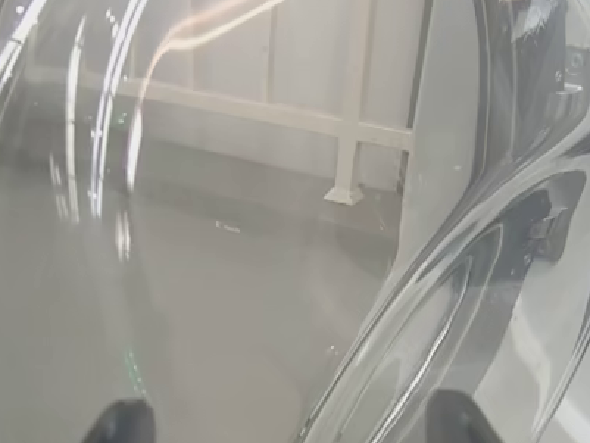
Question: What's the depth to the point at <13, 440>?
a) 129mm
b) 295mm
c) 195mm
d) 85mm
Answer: c) 195mm

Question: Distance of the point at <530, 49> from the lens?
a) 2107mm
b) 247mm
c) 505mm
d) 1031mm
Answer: b) 247mm

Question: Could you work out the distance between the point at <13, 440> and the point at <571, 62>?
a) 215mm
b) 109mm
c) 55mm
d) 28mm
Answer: a) 215mm

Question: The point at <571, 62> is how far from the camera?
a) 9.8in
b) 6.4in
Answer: a) 9.8in

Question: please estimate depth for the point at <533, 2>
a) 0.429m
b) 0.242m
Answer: b) 0.242m

